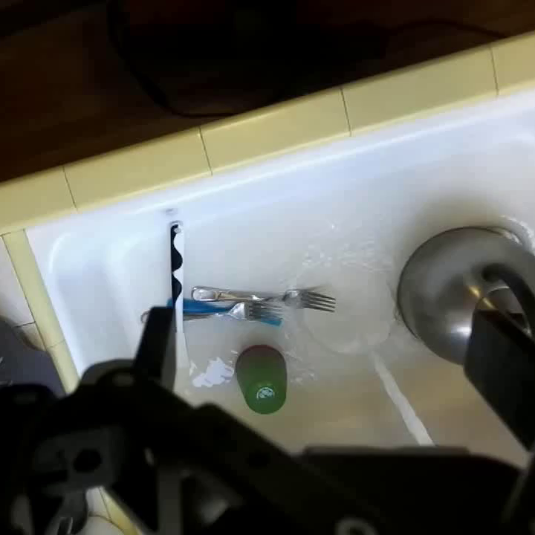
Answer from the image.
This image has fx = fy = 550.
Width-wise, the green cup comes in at 7.6 cm.
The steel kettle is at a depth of 74.3 cm.
